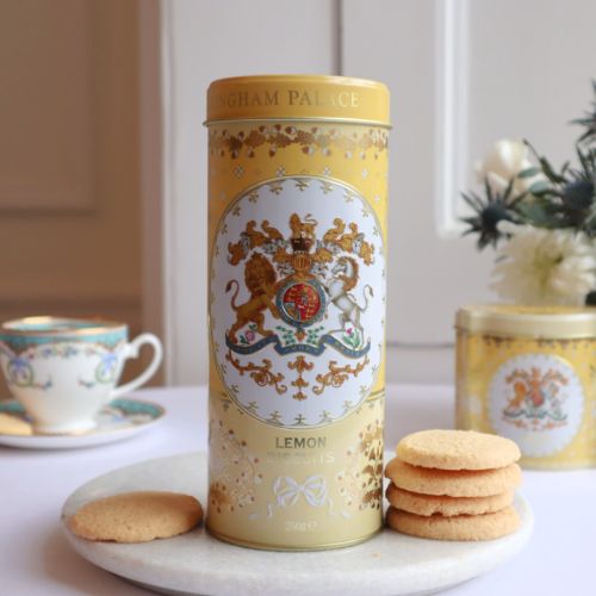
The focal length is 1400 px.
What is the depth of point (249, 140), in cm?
57.4
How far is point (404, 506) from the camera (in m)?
0.608
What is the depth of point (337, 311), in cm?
57.8
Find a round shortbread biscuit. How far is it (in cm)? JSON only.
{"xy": [136, 516], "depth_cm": 59.8}
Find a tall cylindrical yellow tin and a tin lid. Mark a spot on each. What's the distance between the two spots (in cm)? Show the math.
Tall cylindrical yellow tin: at (297, 309), depth ≈ 57.3 cm
Tin lid: at (298, 99), depth ≈ 56.5 cm
Difference across the image ≈ 8.5 cm
Depth difference = 57.3 - 56.5 = 0.8 cm
Total distance = sqrt(difference across the image^2 + depth difference^2) = sqrt(8.5^2 + 0.8^2) = 8.5 cm
